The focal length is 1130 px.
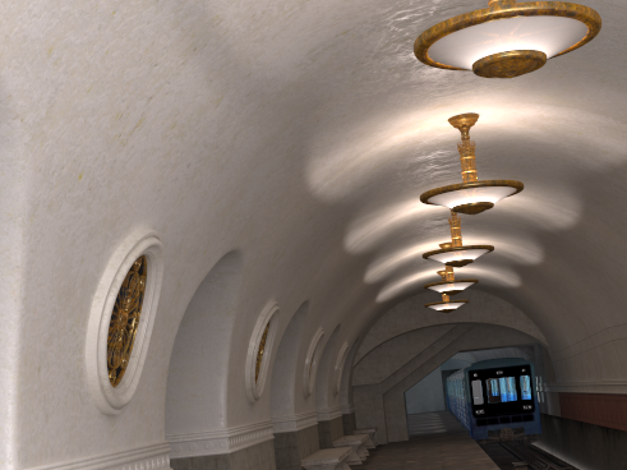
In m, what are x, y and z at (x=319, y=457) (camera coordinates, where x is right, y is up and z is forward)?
(0.10, -3.53, 17.75)

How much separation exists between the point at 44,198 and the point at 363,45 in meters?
3.20

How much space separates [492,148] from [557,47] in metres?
6.57

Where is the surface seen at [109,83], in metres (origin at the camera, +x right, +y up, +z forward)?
(-1.00, 0.74, 5.64)

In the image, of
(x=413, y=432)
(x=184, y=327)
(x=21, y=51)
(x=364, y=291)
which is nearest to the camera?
(x=21, y=51)

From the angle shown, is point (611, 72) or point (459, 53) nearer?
point (459, 53)

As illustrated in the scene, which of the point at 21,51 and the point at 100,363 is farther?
the point at 100,363

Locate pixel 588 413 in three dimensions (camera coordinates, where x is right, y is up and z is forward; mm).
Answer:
(6123, -3967, 24906)

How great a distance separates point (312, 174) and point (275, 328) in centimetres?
351

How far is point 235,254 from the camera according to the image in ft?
34.6

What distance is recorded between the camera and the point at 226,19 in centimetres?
626

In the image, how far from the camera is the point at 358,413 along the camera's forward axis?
31.4 meters

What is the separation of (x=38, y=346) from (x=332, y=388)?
18865 mm

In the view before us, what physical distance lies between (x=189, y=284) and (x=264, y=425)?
17.7 feet

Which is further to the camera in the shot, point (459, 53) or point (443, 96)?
point (443, 96)

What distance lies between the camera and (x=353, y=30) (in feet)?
25.1

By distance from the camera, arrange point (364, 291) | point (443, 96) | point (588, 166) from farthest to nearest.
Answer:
point (364, 291), point (588, 166), point (443, 96)

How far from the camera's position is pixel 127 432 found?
7761 mm

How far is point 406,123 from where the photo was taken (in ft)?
35.5

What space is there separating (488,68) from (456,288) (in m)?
14.3

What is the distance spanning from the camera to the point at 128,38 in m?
5.50

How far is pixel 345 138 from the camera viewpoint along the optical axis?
33.8 ft

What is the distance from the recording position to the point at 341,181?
39.0 feet
